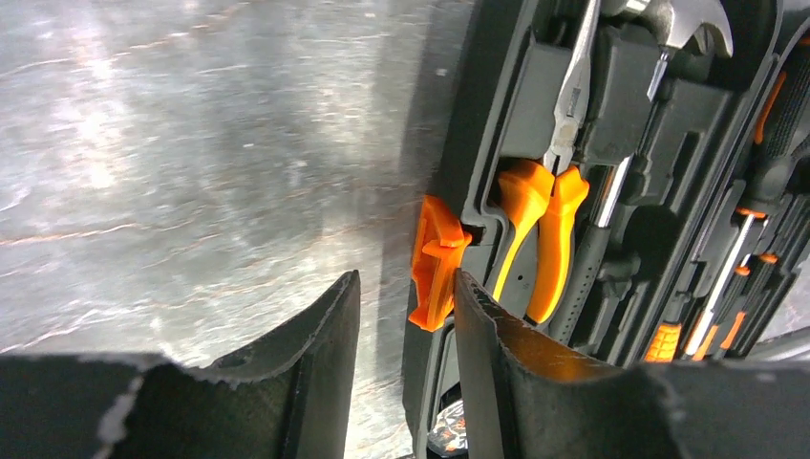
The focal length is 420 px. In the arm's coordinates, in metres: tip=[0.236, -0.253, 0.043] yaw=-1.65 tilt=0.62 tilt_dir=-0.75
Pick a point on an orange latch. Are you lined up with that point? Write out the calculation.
Orange latch: at (442, 239)
Where the gripper would land, going straight down: (373, 244)
Offset right in the picture ≈ 0.015 m
Offset up in the picture ≈ 0.013 m
Picture right, in the arm's axes = (cos(yaw), sin(yaw)) = (cos(-1.65), sin(-1.65)) = (-0.079, -0.997)
Picture up, in the arm's axes = (-sin(yaw), cos(yaw)) = (0.997, -0.079)
Move = offset right · picture right + offset up · picture up = 0.015 · (-0.079, -0.997) + 0.013 · (0.997, -0.079) = (0.012, -0.016) m
Target = tip + move = (0.236, -0.253) + (0.012, -0.016) = (0.248, -0.269) m
Length of the move = √(0.012² + (-0.016)²) = 0.02000 m
Lined up (within 0.02 m)? 0.02000 ≥ 0.02, so no
